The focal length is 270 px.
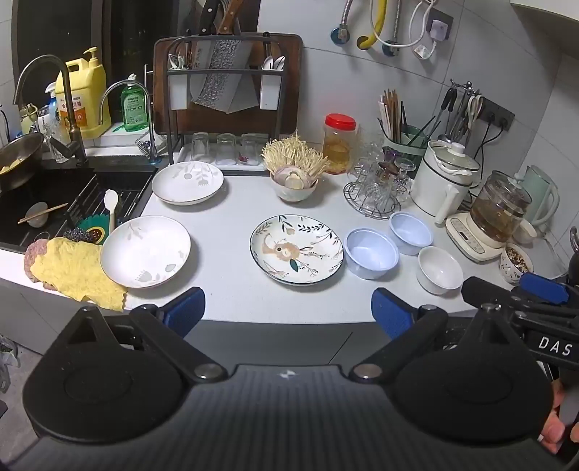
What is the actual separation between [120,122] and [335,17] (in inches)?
32.79

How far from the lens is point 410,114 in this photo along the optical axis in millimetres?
790

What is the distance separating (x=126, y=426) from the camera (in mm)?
37

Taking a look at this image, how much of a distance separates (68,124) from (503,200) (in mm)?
1297

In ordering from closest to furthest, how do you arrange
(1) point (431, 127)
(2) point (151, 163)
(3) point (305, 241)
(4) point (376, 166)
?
1. (3) point (305, 241)
2. (4) point (376, 166)
3. (2) point (151, 163)
4. (1) point (431, 127)

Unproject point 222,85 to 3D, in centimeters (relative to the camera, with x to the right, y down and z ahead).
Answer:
(-15.6, -33.7, 56.9)

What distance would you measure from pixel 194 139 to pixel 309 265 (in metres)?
0.484

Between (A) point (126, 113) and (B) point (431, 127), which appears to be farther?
(B) point (431, 127)

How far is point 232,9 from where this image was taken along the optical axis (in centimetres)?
43.6

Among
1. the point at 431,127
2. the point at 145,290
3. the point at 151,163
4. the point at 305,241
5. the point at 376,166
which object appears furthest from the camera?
the point at 431,127

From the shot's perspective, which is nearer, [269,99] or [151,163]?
[269,99]

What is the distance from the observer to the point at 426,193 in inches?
28.10

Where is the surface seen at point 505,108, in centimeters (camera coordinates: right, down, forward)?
(85.8, -46.9, 73.7)

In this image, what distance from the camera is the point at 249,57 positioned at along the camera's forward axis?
1.765 feet

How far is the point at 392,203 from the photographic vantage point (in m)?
0.703

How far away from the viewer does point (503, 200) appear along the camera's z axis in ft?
1.762

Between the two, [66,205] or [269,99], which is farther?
[66,205]

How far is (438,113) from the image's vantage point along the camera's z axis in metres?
0.783

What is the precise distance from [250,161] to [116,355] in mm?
739

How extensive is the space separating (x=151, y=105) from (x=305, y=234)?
0.558 meters

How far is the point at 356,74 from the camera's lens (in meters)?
0.702

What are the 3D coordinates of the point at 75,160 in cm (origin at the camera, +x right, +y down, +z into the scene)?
(-72.5, -22.8, 69.0)

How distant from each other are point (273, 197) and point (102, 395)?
64.9 centimetres
